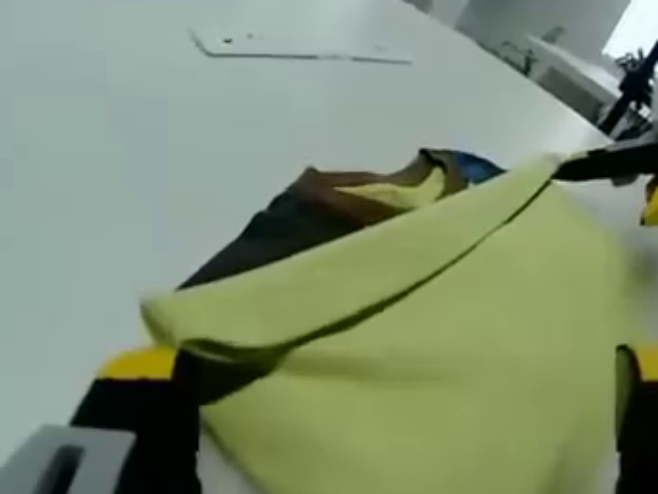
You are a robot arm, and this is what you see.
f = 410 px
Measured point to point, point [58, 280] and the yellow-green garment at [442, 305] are 18.3 cm apart.
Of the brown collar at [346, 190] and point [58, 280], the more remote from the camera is the brown collar at [346, 190].
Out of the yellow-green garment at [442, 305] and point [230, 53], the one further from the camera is point [230, 53].
